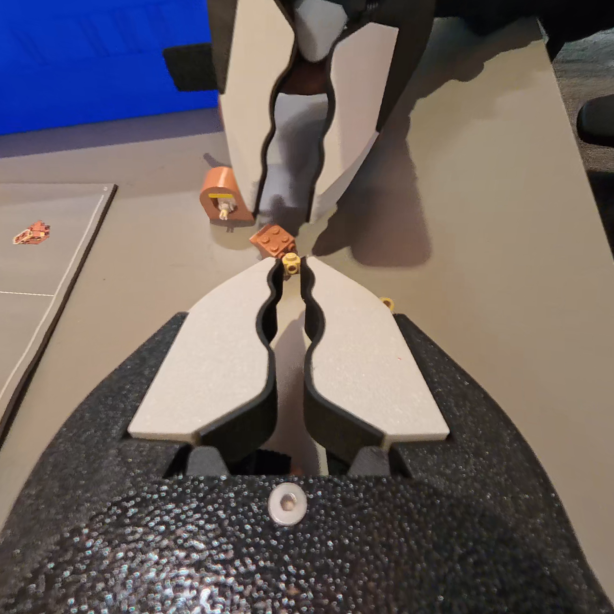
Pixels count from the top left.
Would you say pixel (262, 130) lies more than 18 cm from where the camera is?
No

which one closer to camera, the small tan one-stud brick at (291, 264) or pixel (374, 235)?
small tan one-stud brick at (291, 264)

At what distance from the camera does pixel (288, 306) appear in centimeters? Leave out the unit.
19

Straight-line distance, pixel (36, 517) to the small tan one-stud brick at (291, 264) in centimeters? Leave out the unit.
11

